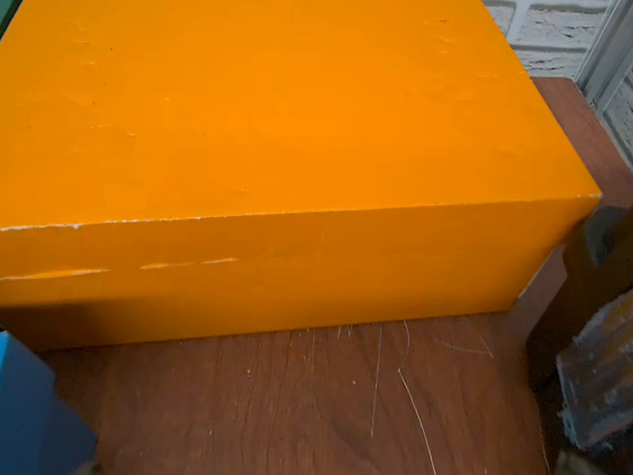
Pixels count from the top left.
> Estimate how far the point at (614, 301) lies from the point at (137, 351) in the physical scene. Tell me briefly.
I'd say 266 mm.
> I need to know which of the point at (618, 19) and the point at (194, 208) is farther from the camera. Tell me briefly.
Probably the point at (618, 19).
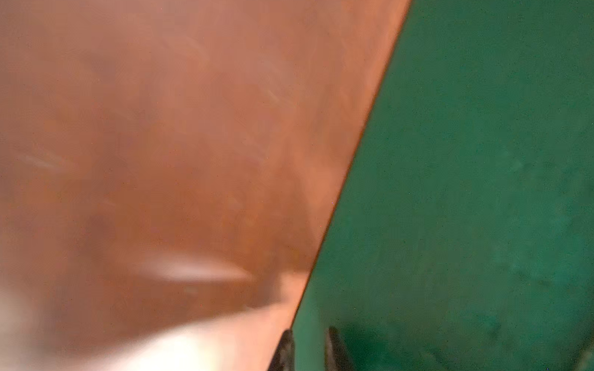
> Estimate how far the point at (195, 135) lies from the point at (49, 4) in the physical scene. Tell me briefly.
I'd say 33 mm.
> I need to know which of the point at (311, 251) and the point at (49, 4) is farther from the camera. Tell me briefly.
Probably the point at (311, 251).
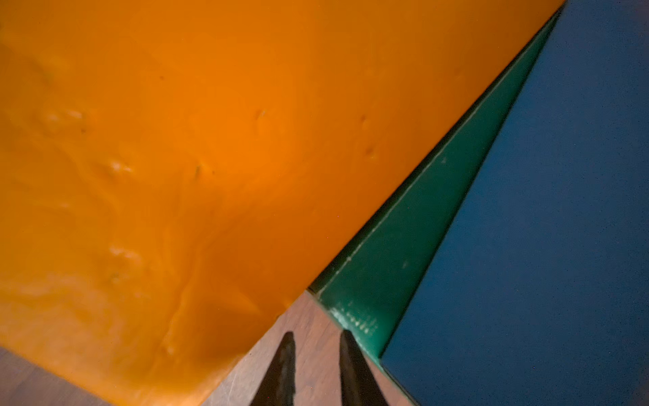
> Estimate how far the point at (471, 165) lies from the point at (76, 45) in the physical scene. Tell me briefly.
I'd say 180 mm.
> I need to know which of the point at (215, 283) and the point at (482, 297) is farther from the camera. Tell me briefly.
Probably the point at (482, 297).
